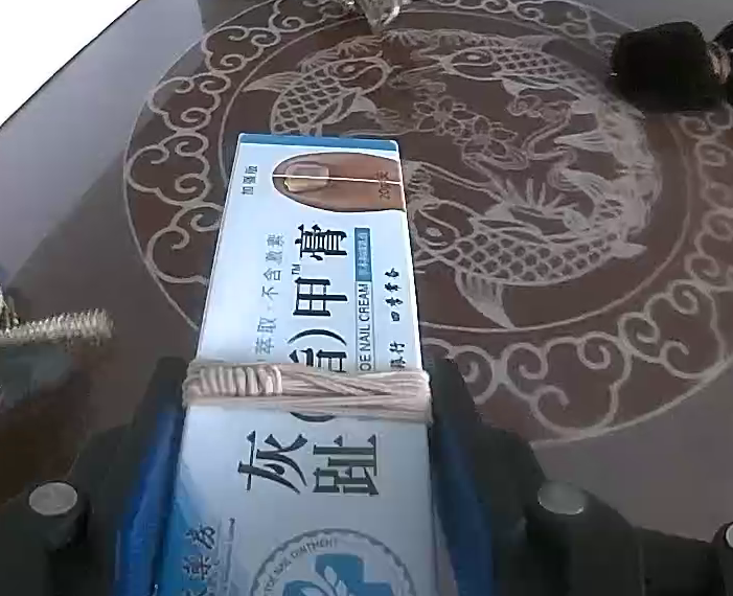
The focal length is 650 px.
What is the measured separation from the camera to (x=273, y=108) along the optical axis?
0.364m

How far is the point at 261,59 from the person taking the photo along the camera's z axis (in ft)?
1.287

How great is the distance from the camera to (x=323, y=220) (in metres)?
0.139

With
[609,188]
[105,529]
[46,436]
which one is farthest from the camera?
[609,188]

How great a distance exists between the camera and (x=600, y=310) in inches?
11.12

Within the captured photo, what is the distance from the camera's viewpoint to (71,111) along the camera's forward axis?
376 mm

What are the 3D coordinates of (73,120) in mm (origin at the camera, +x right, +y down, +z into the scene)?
(-187, -111, 372)

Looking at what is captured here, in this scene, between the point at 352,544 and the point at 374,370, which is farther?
the point at 374,370

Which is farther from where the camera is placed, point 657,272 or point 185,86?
point 185,86

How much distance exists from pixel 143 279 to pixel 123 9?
268 millimetres

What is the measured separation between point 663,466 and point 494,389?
0.264ft

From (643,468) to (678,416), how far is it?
1.17 inches

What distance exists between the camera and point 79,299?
0.293m

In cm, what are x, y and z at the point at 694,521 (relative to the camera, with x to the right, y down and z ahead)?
(13.3, 9.3, 22.7)

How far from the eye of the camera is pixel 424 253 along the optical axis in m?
0.302

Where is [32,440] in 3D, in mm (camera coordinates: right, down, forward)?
(-143, 67, 252)

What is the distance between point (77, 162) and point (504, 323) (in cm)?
25.6

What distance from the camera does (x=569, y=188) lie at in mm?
323

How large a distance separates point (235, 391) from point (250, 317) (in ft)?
0.059

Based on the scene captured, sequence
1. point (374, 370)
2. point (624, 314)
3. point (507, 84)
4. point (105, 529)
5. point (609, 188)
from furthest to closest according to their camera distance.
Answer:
point (507, 84), point (609, 188), point (624, 314), point (374, 370), point (105, 529)

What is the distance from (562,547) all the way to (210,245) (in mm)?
259

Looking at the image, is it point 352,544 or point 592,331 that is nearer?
point 352,544

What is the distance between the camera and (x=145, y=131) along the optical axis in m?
0.360
